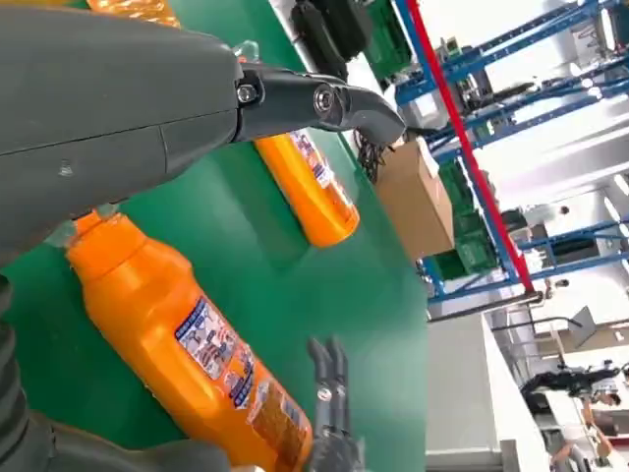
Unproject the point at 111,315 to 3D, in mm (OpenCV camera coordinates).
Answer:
(-137, 53, 277)

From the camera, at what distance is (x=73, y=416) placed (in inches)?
10.88

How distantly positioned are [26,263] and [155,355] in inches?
4.30

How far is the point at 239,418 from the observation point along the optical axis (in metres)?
0.32

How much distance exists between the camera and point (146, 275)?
0.28 meters

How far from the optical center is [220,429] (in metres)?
0.31

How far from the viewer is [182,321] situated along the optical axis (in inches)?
11.76

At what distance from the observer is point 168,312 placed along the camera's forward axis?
0.29 meters

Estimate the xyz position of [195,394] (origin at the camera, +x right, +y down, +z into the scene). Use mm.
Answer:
(-86, 115, 298)

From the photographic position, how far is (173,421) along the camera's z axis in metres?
0.34

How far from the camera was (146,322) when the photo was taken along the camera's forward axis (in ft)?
0.92

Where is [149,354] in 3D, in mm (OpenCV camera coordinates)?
(-114, 82, 286)

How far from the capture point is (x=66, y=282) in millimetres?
299
